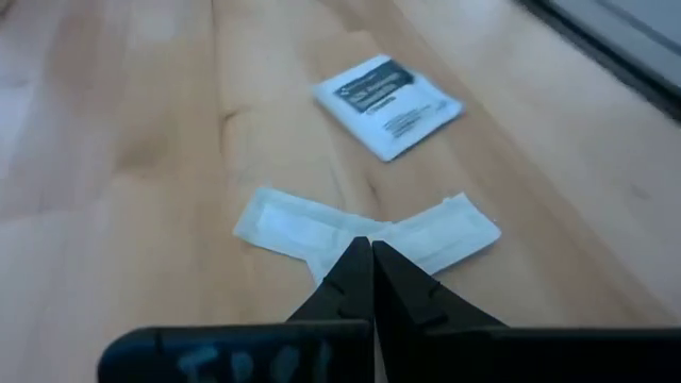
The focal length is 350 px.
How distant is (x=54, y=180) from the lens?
138 mm

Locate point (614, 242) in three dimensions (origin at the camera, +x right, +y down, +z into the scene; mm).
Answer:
(90, 16, 113)

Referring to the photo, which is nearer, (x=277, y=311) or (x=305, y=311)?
(x=305, y=311)

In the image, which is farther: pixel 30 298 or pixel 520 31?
pixel 520 31

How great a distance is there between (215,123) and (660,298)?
17.2 cm

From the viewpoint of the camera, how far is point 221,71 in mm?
177

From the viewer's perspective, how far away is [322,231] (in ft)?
0.392

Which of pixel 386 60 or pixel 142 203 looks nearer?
pixel 142 203

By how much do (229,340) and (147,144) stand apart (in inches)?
5.48

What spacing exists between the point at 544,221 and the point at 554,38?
12.3 cm

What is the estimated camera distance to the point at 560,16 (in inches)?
7.71

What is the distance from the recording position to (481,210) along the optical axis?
0.122 metres

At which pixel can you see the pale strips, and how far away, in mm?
[367, 226], 120 mm

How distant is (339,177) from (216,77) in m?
0.093

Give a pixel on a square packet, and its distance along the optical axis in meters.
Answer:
(388, 102), 0.154 meters

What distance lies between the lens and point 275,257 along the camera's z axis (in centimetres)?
11.4

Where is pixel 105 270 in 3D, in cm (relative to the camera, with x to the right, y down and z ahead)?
(-7.9, 2.5, 11.4)

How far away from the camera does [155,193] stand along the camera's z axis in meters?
0.132

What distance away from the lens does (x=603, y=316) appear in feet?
0.326
